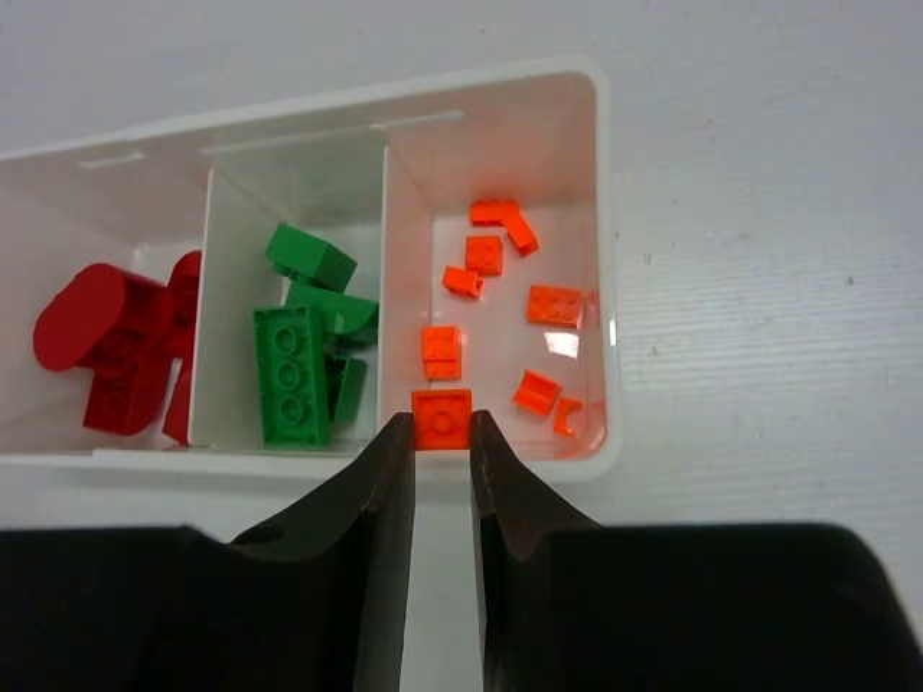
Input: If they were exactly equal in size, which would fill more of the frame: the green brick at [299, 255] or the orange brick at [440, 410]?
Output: the orange brick
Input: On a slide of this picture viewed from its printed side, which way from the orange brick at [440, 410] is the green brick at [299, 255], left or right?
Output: left
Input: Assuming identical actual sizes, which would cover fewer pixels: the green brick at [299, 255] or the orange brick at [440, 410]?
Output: the green brick
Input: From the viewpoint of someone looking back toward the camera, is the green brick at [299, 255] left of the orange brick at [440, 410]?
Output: no
